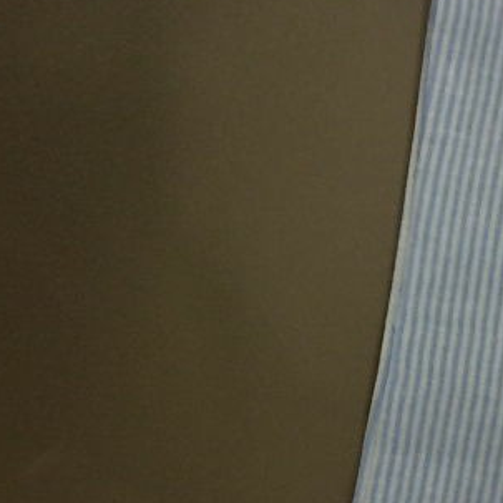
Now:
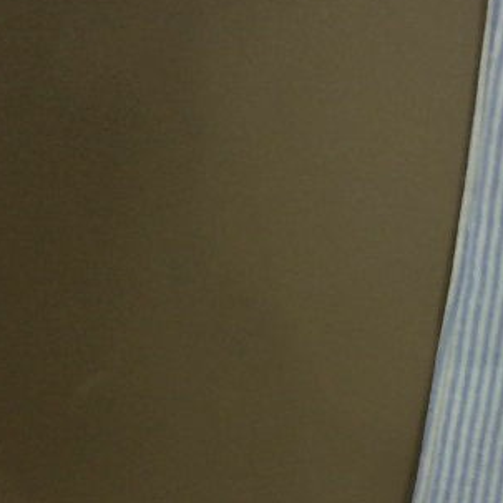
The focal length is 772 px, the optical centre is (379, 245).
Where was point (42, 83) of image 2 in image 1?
[0, 180]
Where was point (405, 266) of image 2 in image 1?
[336, 358]
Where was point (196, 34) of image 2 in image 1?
[146, 138]
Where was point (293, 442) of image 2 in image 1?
out of view
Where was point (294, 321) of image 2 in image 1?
[232, 408]
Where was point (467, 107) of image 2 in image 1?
[396, 212]
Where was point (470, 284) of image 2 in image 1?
[396, 377]
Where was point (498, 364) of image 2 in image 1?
[420, 451]
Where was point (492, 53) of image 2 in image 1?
[419, 164]
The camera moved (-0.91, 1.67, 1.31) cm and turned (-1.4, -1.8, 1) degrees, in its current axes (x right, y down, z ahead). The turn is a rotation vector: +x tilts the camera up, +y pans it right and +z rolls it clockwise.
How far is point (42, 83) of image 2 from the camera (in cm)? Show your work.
Match in image 1: (0, 180)
Lens distortion: small
Without the rotation = (0, 180) rotated by (1.4, 1.8, -1) degrees = (28, 168)
Shift in y = 168 - 83 = 85 px
Pixels from centre = 168 - 245 = -77 px
Depth = (focal length * move down - pixels from centre * move ahead) / shift = (772 * 1.67 - (-77) * 1.31) / 85 = (1289.24 - (-100.87)) / 85 = 1390.11 / 85 = 16.4 cm
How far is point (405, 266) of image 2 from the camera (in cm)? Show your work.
Match in image 1: (336, 358)
Lens distortion: small
Without the rotation = (336, 358) rotated by (1.4, 1.8, -1) degrees = (362, 339)
Shift in y = 339 - 266 = 73 px
Pixels from centre = 339 - 245 = 94 px
Depth = (focal length * move down - pixels from centre * move ahead) / shift = (772 * 1.67 - 94 * 1.31) / 73 = (1289.24 - 123.14) / 73 = 1166.1 / 73 = 16.0 cm
